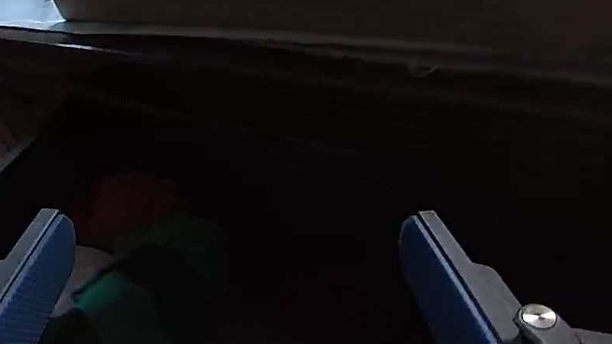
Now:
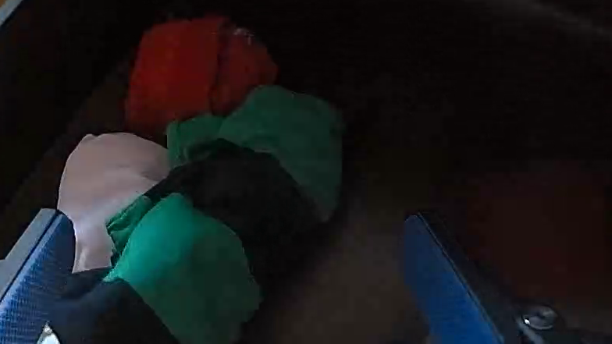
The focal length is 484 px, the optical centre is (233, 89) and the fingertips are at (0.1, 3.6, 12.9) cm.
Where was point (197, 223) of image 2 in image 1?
[130, 285]
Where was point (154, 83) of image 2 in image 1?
[107, 212]
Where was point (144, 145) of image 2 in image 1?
[98, 254]
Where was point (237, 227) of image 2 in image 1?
[155, 293]
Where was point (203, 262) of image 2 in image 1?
[132, 310]
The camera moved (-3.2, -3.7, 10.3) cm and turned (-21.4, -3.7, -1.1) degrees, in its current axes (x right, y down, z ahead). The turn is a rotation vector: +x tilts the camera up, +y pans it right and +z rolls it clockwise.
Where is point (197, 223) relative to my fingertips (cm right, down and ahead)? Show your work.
Match in image 1: (130, 285)
Lens distortion: too large to triangulate
Depth ≈ 17.5 cm
Right of the camera ≈ -1.4 cm
Down from the camera ≈ 5.0 cm
From the fingertips = (right, down, depth) - fingertips = (-1.4, 5.0, 17.5) - (0.1, 3.6, 12.9) = (-1.5, 1.4, 4.6) cm
Between the fingers? no
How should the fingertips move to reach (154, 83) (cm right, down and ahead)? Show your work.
Match in image 1: (107, 212)
Lens distortion: too large to triangulate
Depth ≈ 23.9 cm
Right of the camera = (x - centre x) * depth / focal length = (154 - 233) * 23.9 / 484 = -3.9 cm
Down from the camera = (y - centre y) * depth / focal length = (83 - 89) * 23.9 / 484 = -0.3 cm
From the fingertips = (right, down, depth) - fingertips = (-3.9, -0.3, 23.9) - (0.1, 3.6, 12.9) = (-4.0, -3.9, 11.0) cm
Between the fingers? no
